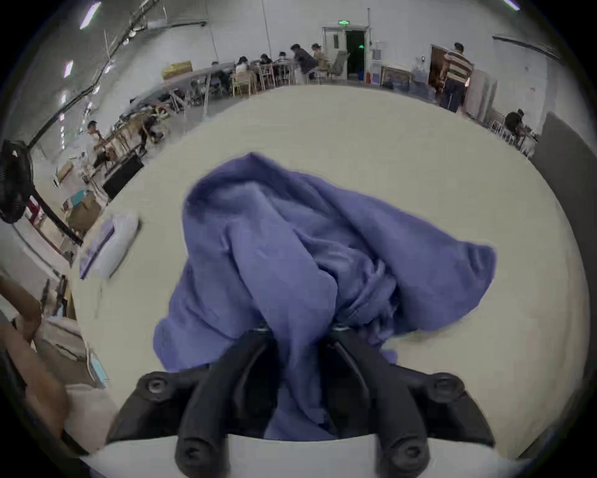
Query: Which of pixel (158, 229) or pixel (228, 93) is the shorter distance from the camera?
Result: pixel (158, 229)
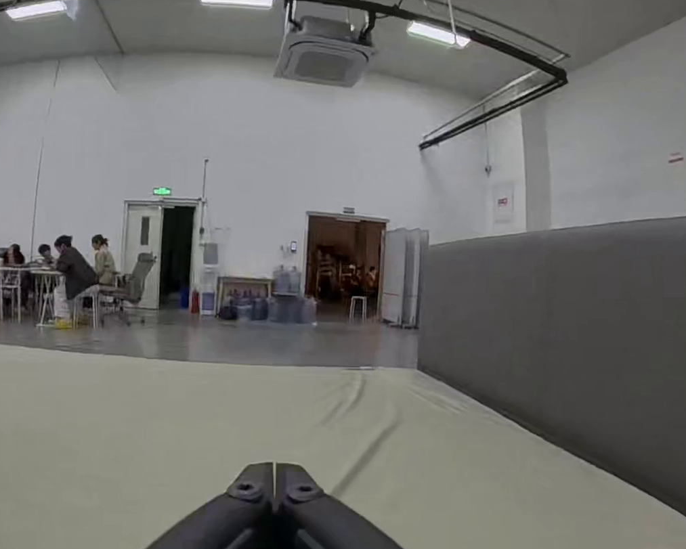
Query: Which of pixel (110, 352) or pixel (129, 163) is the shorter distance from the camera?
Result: pixel (110, 352)
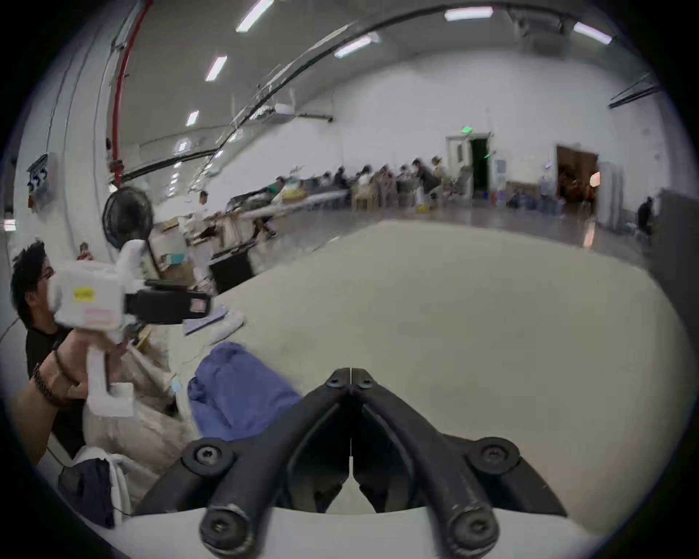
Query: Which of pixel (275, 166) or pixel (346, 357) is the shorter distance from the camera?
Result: pixel (346, 357)
